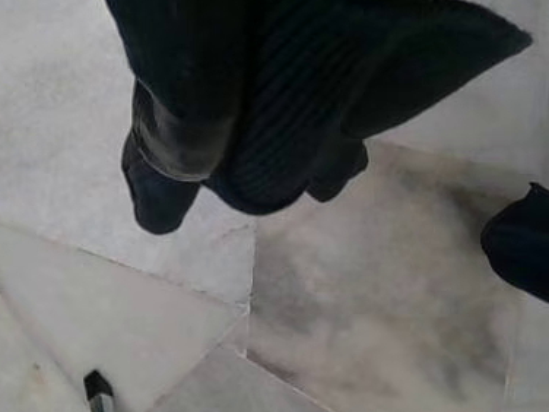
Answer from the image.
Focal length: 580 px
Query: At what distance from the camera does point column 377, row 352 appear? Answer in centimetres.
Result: 65.9 centimetres.
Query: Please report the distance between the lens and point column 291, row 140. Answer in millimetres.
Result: 69 millimetres.
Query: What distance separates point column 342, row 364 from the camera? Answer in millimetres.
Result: 661 millimetres.
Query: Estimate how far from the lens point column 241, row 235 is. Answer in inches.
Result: 24.6 inches.
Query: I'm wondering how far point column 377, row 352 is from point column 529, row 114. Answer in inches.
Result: 11.6 inches.
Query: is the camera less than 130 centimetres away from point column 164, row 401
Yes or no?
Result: Yes.
